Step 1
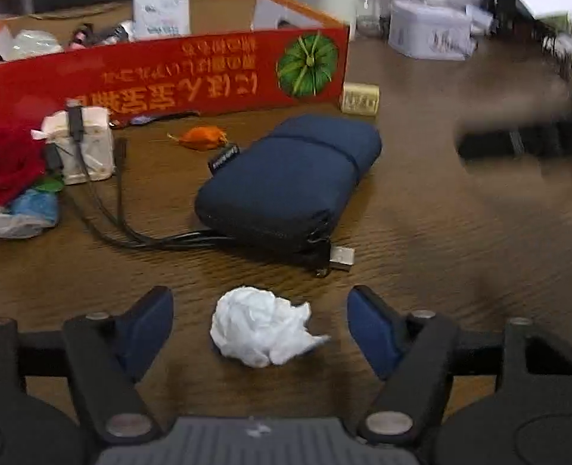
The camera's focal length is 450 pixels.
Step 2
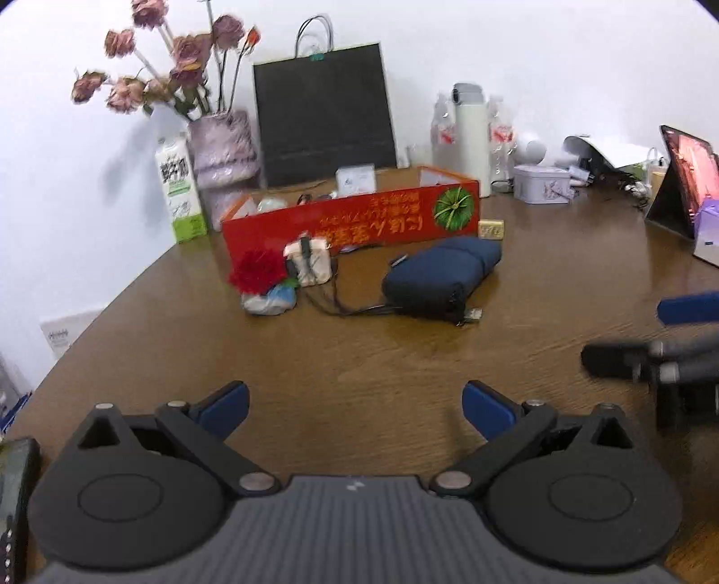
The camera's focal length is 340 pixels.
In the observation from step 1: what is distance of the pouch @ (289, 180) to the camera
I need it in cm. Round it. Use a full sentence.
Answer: Measured from the camera, the pouch @ (289, 180) is 21cm away.
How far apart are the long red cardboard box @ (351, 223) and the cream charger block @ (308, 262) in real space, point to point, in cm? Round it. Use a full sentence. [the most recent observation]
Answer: As the crow flies, the long red cardboard box @ (351, 223) to the cream charger block @ (308, 262) is 10cm.
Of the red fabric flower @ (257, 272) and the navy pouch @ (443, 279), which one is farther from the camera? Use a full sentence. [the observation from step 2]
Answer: Looking at the navy pouch @ (443, 279) and the red fabric flower @ (257, 272), the one further back is the red fabric flower.
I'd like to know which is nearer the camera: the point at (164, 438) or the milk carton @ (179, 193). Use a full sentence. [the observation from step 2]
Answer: Of the point at (164, 438) and the milk carton @ (179, 193), the one in front from the camera's view is the point at (164, 438).
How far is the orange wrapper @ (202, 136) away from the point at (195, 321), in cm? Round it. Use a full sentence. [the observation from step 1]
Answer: The vector from the orange wrapper @ (202, 136) to the point at (195, 321) has a length of 16cm.
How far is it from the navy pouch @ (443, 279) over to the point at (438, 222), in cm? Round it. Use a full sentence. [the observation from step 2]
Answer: The Euclidean distance from the navy pouch @ (443, 279) to the point at (438, 222) measures 19cm.
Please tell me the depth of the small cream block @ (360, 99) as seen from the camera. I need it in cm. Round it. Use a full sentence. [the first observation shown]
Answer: The distance from the camera to the small cream block @ (360, 99) is 36cm.
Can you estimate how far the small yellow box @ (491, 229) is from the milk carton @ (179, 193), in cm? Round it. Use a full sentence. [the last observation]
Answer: The Euclidean distance from the milk carton @ (179, 193) to the small yellow box @ (491, 229) measures 59cm.
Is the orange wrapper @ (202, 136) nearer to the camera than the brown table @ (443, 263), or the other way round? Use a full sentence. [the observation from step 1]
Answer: Of the orange wrapper @ (202, 136) and the brown table @ (443, 263), the one nearer the lens is the brown table.
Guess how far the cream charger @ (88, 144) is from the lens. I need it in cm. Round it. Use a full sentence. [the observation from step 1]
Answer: The distance between the lens and the cream charger @ (88, 144) is 25cm.
